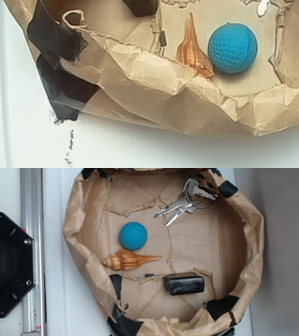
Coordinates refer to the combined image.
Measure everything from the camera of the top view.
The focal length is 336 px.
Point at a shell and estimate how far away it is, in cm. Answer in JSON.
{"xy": [194, 48], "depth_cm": 28.0}
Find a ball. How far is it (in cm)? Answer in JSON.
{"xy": [232, 48], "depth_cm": 26.9}
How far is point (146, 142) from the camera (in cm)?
29.1
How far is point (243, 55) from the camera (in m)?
0.27
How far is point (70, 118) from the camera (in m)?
0.29
